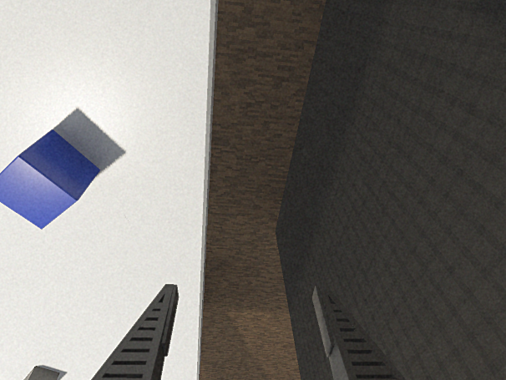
the cube at 43,179 left or right of hand:
left
side offset from the fingertips to the surface at 471,151:
right: 0.262 m
axial distance tip to the cube at 43,179:
0.021 m
forward fingertip travel left to the surface at 471,151:
0.217 m
